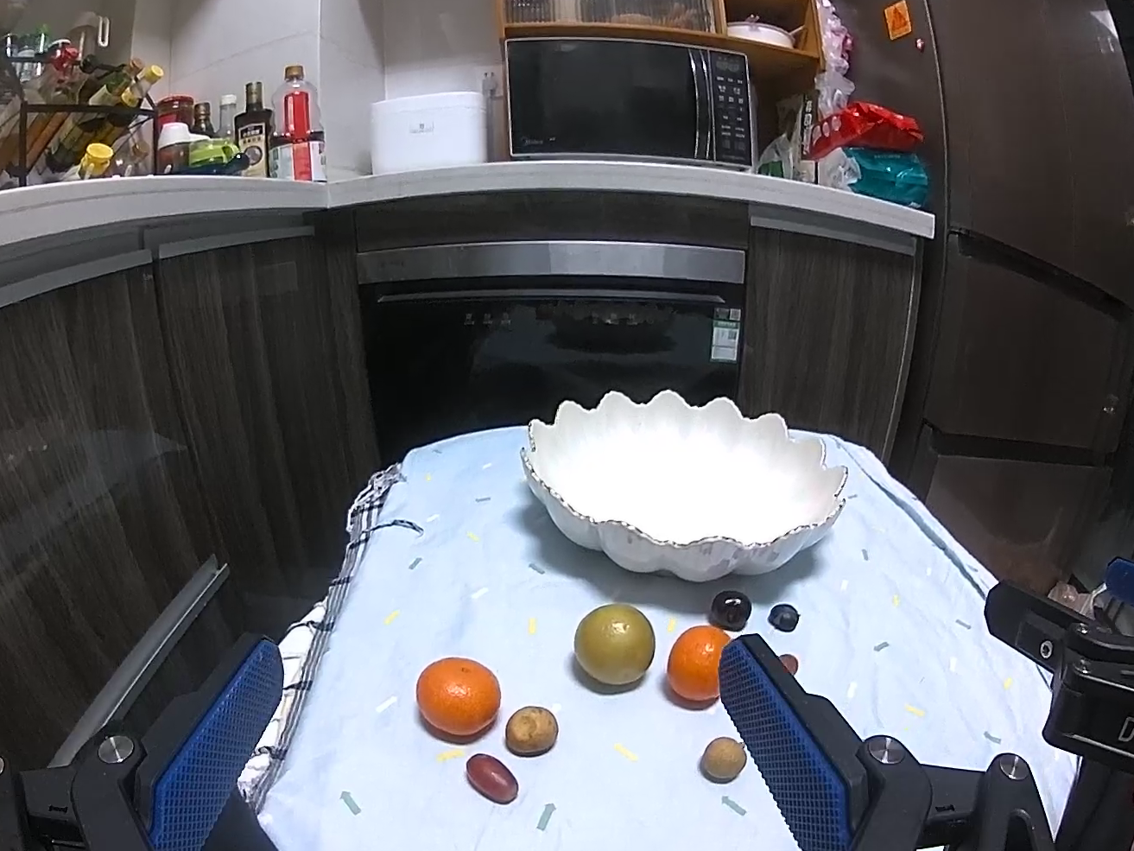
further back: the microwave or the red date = The microwave.
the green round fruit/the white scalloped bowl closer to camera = The green round fruit.
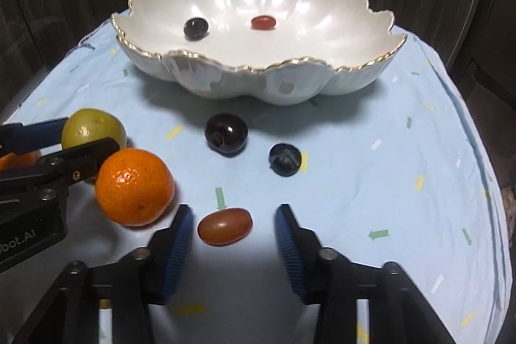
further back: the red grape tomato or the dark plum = The dark plum.
